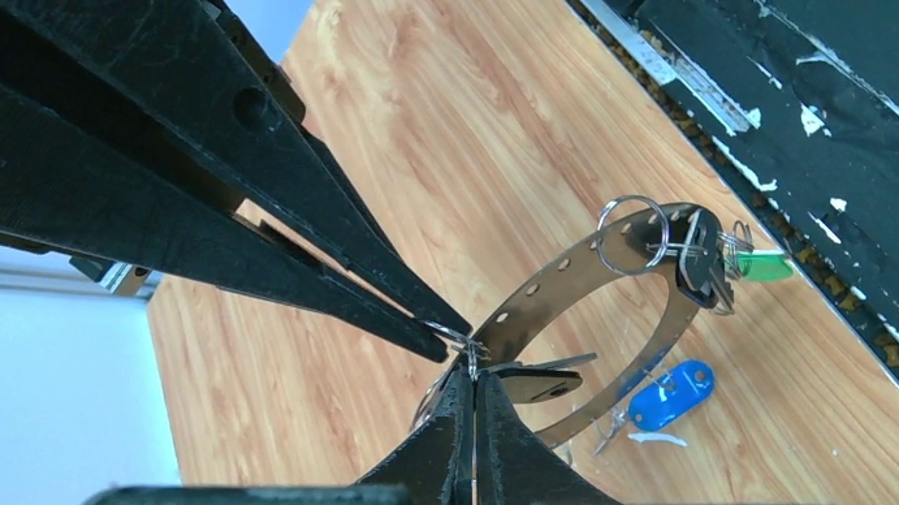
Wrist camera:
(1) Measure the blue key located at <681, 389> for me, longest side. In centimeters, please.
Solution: 5.2 centimeters.
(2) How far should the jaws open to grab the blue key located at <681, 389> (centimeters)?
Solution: 2.2 centimeters.
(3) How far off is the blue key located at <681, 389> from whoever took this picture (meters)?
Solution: 0.292 meters.
